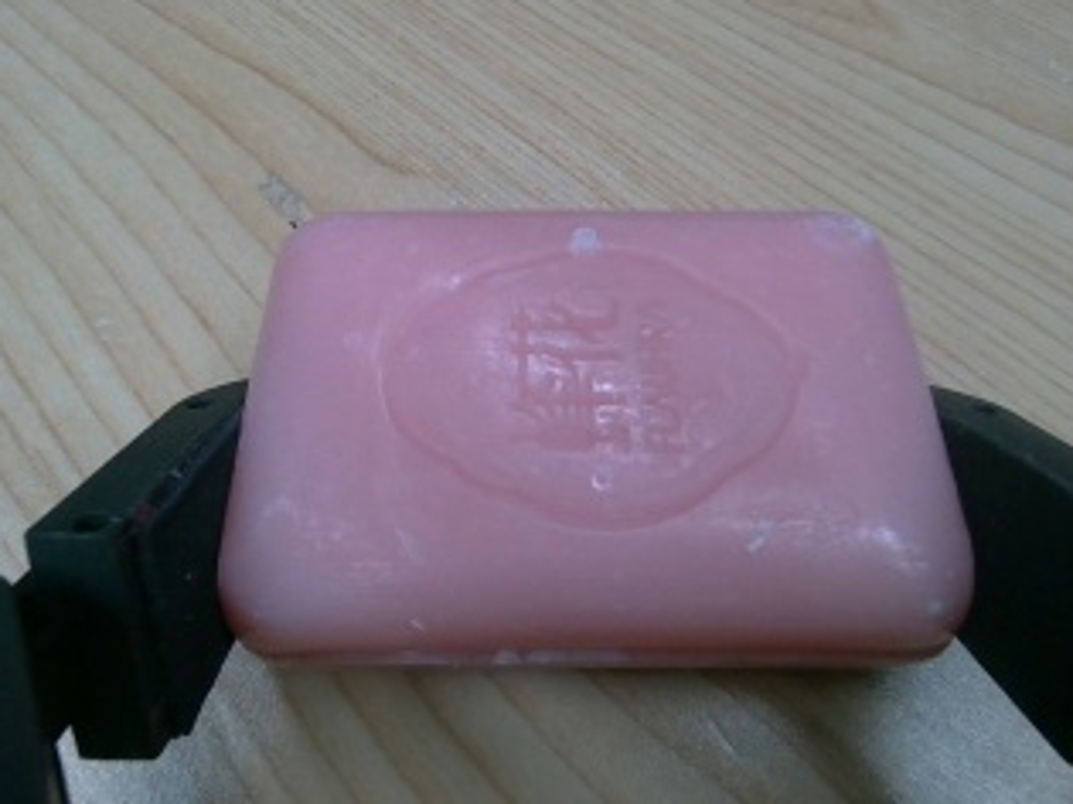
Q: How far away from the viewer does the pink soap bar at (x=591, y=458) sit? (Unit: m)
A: I'd estimate 0.07 m.
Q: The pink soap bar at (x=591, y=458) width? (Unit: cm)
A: Close to 5 cm.
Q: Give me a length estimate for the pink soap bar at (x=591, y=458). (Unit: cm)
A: 7 cm or so.
